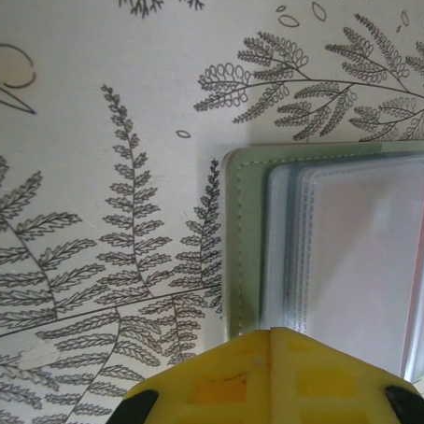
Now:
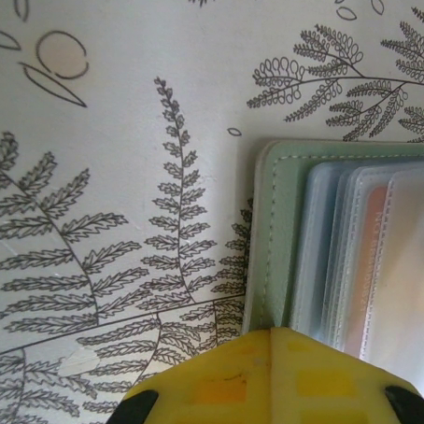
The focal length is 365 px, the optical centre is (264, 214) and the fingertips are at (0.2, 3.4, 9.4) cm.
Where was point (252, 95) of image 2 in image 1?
[199, 99]
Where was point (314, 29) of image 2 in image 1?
[257, 36]
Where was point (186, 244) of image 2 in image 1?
[141, 240]
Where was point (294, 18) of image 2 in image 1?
[236, 26]
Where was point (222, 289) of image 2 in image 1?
[180, 284]
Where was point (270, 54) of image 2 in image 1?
[214, 61]
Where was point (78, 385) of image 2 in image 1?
[40, 377]
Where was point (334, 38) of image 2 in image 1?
[278, 44]
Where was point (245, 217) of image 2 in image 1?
[198, 214]
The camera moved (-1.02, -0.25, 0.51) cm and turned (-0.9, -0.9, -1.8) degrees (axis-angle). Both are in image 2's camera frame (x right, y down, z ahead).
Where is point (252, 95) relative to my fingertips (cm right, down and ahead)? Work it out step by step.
In image 1: (199, 99)
Lens distortion: small
Without the rotation = (199, 99) rotated by (0.9, 0.9, 1.8) degrees = (208, 91)
Shift in x = 208 - 252 = -44 px
Pixels from centre = 208 - 264 = -56 px
Depth = (focal length * move right - pixels from centre * move ahead) / shift = (365 * (-1.02) - (-56) * 0.51) / (-44) = (-372.3 - (-28.56)) / (-44) = -343.74 / (-44) = 7.8 cm
Right of the camera = (x - centre x) * depth / focal length = (252 - 264) * 7.8 / 365 = -0.3 cm
Down from the camera = (y - centre y) * depth / focal length = (95 - 214) * 7.8 / 365 = -2.5 cm
From the fingertips = (right, down, depth) - fingertips = (-0.3, -2.5, 7.8) - (0.2, 3.4, 9.4) = (-0.5, -5.9, -1.6) cm
Would closing now pinch that exact spot? no
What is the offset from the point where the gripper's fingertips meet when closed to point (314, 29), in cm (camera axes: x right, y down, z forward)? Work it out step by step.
In image 1: (257, 36)
Lens distortion: small
Without the rotation = (257, 36) rotated by (0.9, 0.9, 1.8) degrees = (268, 29)
Shift in x = 268 - 314 = -46 px
Pixels from centre = 268 - 264 = 4 px
Depth = (focal length * move right - pixels from centre * move ahead) / shift = (365 * (-1.02) - 4 * 0.51) / (-46) = (-372.3 - 2.04) / (-46) = -374.34 / (-46) = 8.1 cm
Right of the camera = (x - centre x) * depth / focal length = (314 - 264) * 8.1 / 365 = 1.1 cm
Down from the camera = (y - centre y) * depth / focal length = (29 - 214) * 8.1 / 365 = -4.1 cm
From the fingertips = (right, down, depth) - fingertips = (1.1, -4.1, 8.1) - (0.2, 3.4, 9.4) = (0.9, -7.5, -1.3) cm
Would closing now pinch that exact spot? no
